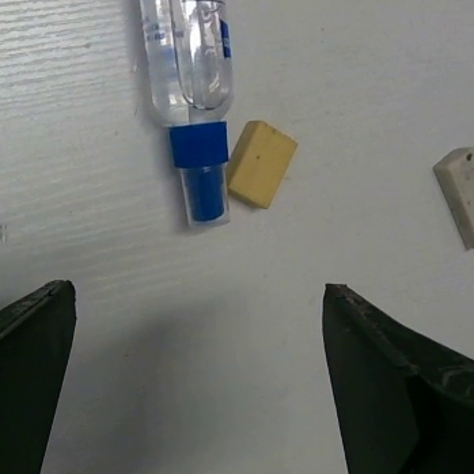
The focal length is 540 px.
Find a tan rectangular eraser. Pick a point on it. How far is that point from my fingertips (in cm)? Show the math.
Where the fingertips would meet: at (196, 294), depth: about 14.9 cm
Tan rectangular eraser: at (262, 154), depth: about 22.6 cm
Ahead = object depth - fingertip depth = 22.6 - 14.9 = 7.7 cm
Right of the fingertips: about 2.5 cm
Down from the fingertips: about -5.1 cm
Total distance = sqrt(ahead^2 + right^2 + down^2) = sqrt(7.7^2 + 2.5^2 + (-5.1)^2) = 9.6 cm
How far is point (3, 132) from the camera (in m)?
0.196
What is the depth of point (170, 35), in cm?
19.2
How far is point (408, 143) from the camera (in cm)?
27.2
